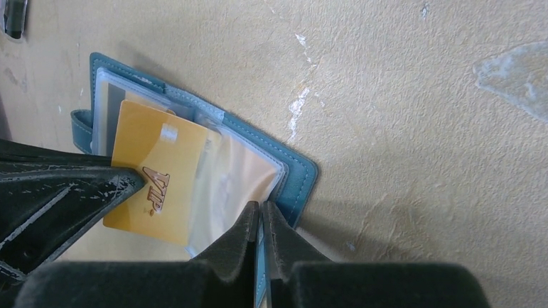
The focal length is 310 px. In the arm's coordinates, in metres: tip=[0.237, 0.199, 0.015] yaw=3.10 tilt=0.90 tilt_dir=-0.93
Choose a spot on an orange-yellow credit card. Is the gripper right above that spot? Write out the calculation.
Orange-yellow credit card: at (160, 140)
Going straight down, the gripper lands at: (268, 203)
Gap right in the image ≈ -0.055 m
Gap up in the image ≈ 0.030 m
Image right, in the arm's axes = (cos(yaw), sin(yaw)) = (cos(3.10), sin(3.10)) = (-0.999, 0.042)
Image up, in the arm's axes = (-sin(yaw), cos(yaw)) = (-0.042, -0.999)
Move = gap right × image right + gap up × image up = -0.055 × (-0.999, 0.042) + 0.030 × (-0.042, -0.999) = (0.054, -0.032) m
New position = tip + move = (0.237, 0.199) + (0.054, -0.032) = (0.291, 0.167) m
Length of the move = √(0.054² + (-0.032)²) = 0.063 m
Lined up (within 0.02 m)? 0.063 ≥ 0.02, so no
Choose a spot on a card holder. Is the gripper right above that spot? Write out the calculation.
Card holder: at (292, 191)
Going straight down, the gripper lands at: (268, 203)
Gap right in the image ≈ 0.016 m
Gap up in the image ≈ 0.011 m
Image right, in the arm's axes = (cos(yaw), sin(yaw)) = (cos(3.10), sin(3.10)) = (-0.999, 0.042)
Image up, in the arm's axes = (-sin(yaw), cos(yaw)) = (-0.042, -0.999)
Move = gap right × image right + gap up × image up = 0.016 × (-0.999, 0.042) + 0.011 × (-0.042, -0.999) = (-0.016, -0.010) m
New position = tip + move = (0.237, 0.199) + (-0.016, -0.010) = (0.221, 0.189) m
Length of the move = √((-0.016)² + (-0.010)²) = 0.019 m
Lined up (within 0.02 m)? 0.019 < 0.02, so yes
